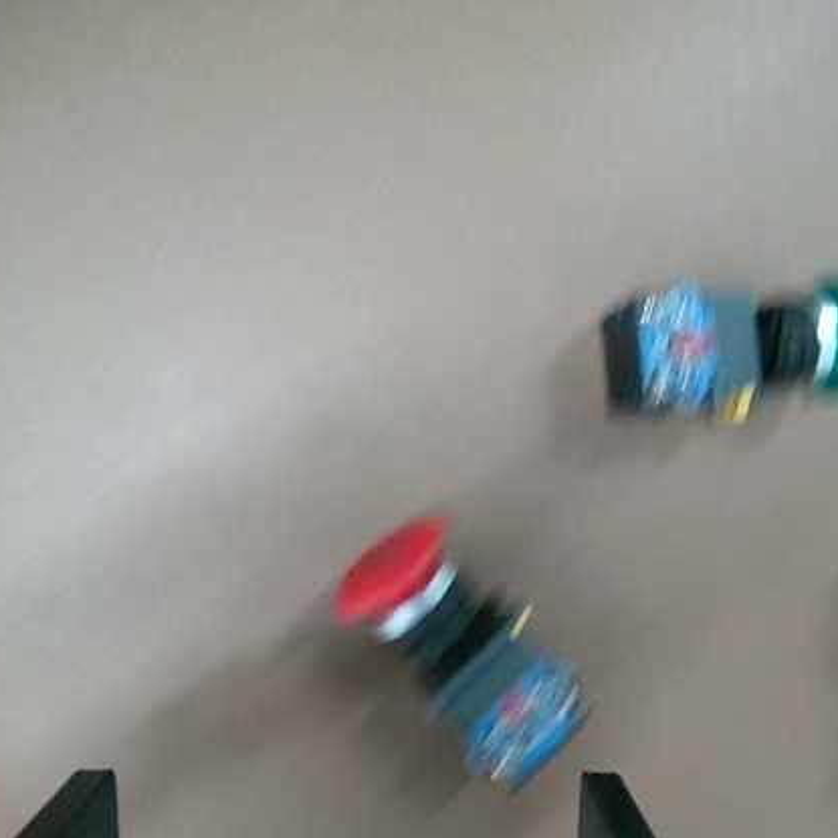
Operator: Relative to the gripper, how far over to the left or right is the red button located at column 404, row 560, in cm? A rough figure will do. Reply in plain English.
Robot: Compared with the fingertips, the red button located at column 404, row 560 sits off to the side by 1 cm right.
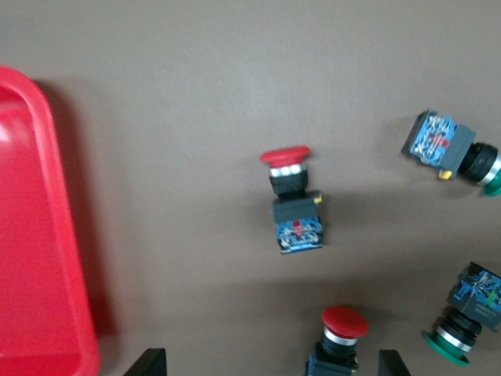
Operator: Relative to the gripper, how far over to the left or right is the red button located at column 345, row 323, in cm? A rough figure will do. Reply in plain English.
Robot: Compared with the fingertips, the red button located at column 345, row 323 sits off to the side by 5 cm right.
